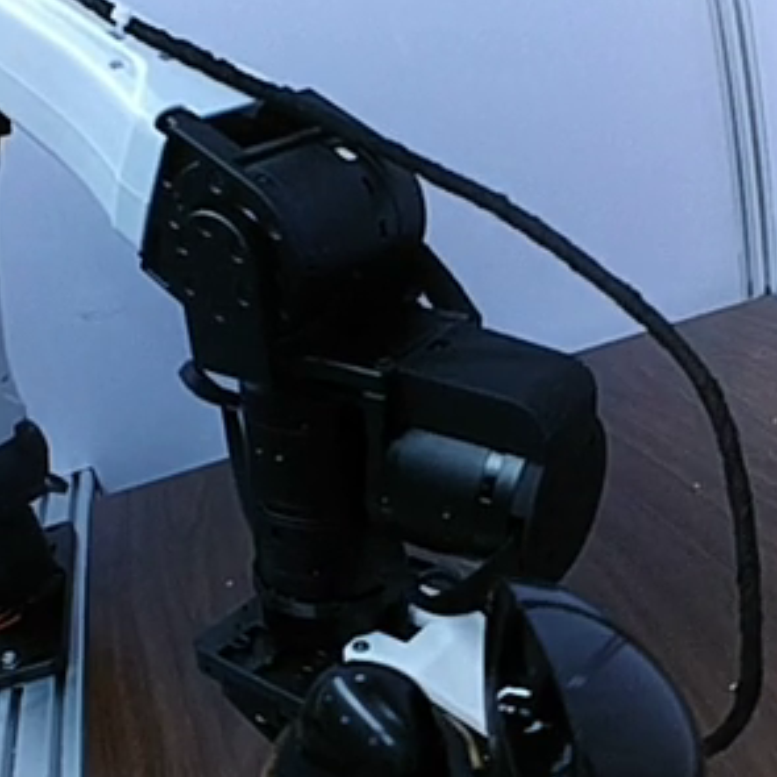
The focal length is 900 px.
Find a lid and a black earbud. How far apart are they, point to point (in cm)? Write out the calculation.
Lid: at (596, 754), depth: about 7.9 cm
Black earbud: at (367, 720), depth: about 8.6 cm
Gap across the image: about 2.2 cm
Depth gap = 8.6 - 7.9 = 0.7 cm
Total distance = sqrt(gap across the image^2 + depth gap^2) = sqrt(2.2^2 + 0.7^2) = 2.3 cm
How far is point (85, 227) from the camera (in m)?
0.723
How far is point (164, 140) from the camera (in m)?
0.257
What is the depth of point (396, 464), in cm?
27.0
